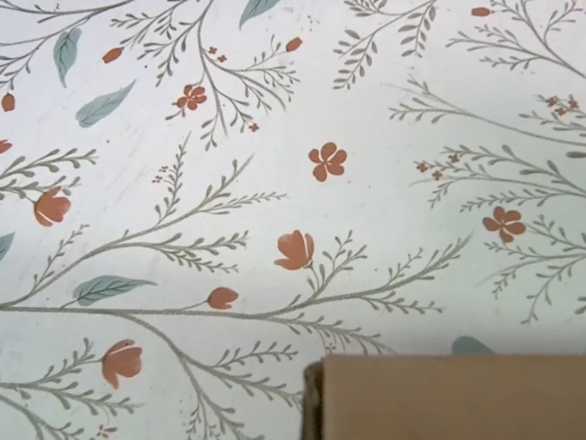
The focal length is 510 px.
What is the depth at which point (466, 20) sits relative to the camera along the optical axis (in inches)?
9.38

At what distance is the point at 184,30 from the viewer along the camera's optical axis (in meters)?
0.258

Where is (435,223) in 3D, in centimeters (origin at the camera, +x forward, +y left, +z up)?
(19.6, -5.6, -0.2)

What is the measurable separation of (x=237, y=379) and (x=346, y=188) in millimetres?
82

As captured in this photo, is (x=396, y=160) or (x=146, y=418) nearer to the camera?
(x=146, y=418)

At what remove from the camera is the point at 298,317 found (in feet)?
0.612

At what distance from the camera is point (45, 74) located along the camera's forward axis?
257 mm

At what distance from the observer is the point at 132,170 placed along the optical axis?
22.5 centimetres

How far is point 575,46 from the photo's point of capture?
0.224m

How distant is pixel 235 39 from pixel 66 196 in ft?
0.334

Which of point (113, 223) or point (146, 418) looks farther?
point (113, 223)

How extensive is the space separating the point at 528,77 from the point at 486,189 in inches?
2.23

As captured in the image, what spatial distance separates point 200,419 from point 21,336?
0.256ft

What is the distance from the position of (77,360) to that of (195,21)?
157 millimetres

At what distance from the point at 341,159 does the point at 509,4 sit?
0.358ft

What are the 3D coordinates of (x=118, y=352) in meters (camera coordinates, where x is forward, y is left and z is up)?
(0.190, 0.064, -0.046)

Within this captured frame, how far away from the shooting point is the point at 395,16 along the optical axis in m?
0.245

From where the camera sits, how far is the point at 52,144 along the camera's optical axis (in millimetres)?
237

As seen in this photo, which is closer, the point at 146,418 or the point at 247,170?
the point at 146,418

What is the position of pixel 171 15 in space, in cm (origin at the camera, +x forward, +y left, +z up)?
(26.4, 5.9, 9.2)

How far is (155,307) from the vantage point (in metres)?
0.196
